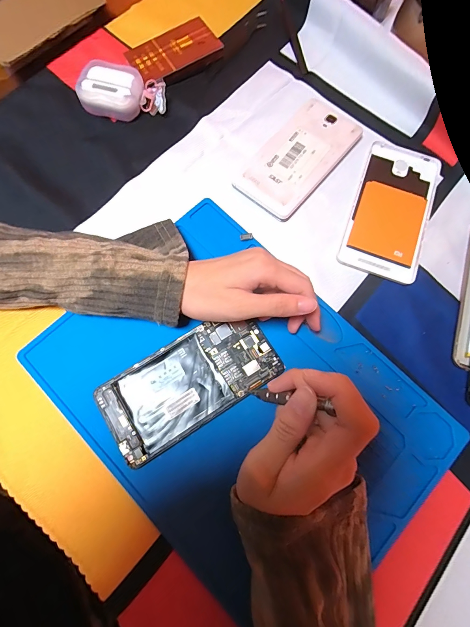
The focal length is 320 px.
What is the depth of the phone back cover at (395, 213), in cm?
32.2
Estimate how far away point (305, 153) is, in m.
0.33
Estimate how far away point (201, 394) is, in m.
0.27
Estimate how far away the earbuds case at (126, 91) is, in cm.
34.1
